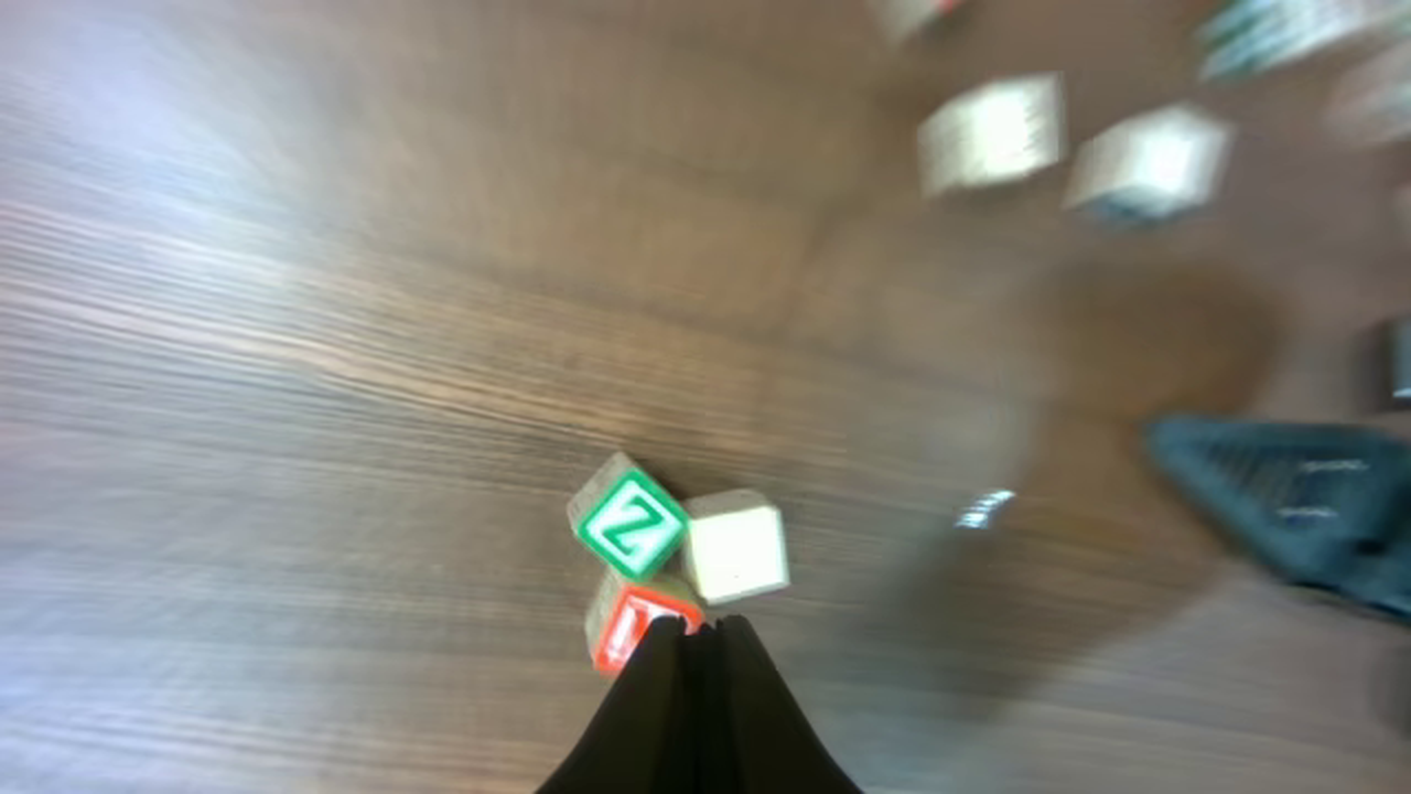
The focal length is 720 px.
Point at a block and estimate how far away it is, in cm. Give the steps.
Pixel: (625, 510)
Edges: (588, 483), (668, 557)
Span in the image = sqrt((668 - 588)^2 + (557 - 483)^2) = 109 px
Actual span: about 3.6 cm
Distance from the camera = focal length * actual span / span in the image = 720 * 3.6 / 109 = 23.8 cm
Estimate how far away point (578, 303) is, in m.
0.257
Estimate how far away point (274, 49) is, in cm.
22.6
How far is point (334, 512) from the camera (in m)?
0.244
